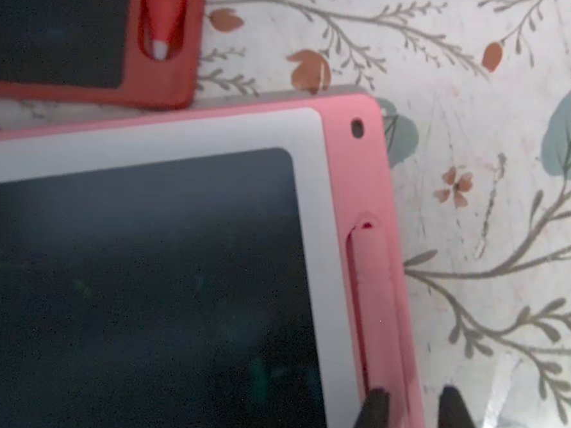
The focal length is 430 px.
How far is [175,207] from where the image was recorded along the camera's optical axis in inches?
4.53

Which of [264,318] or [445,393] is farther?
[264,318]

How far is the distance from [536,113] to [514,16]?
0.028 metres

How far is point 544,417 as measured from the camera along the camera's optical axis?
0.111m

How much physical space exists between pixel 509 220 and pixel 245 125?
0.245 feet

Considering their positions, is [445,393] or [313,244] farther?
[313,244]

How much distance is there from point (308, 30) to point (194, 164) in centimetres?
4.3

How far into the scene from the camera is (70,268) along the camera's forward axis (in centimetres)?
11.8

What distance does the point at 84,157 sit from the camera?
118 mm

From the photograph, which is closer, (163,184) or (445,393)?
(445,393)

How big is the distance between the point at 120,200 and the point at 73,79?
0.093 feet

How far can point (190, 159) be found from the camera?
11.5 centimetres

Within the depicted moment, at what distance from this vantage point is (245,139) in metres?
0.113

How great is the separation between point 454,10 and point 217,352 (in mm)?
104

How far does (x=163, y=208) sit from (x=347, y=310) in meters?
0.050

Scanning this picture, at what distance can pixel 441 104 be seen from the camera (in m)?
0.111

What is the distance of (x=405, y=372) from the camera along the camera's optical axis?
0.110 meters

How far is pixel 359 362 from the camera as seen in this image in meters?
0.111

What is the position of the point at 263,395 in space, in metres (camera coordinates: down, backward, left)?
(0.040, -0.114, 0.003)

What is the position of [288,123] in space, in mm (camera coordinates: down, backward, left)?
(-22, -111, -1)

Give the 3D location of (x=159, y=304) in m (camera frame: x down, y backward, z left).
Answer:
(0.019, -0.116, 0.027)
